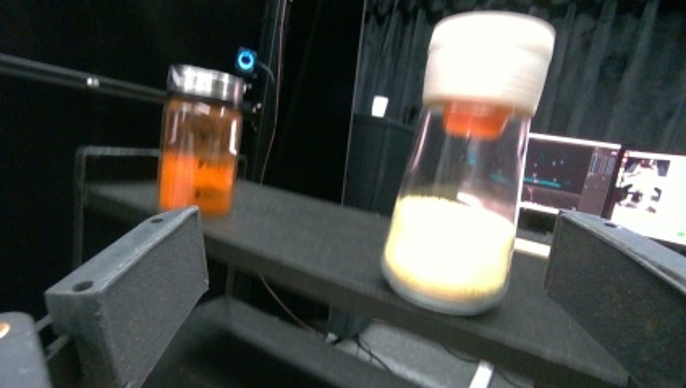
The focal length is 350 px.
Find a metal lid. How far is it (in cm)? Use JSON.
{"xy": [204, 83], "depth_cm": 23.4}
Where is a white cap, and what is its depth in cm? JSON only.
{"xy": [489, 62], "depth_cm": 15.3}
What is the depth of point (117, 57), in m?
1.01
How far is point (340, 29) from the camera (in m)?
1.33
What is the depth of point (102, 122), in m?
0.97
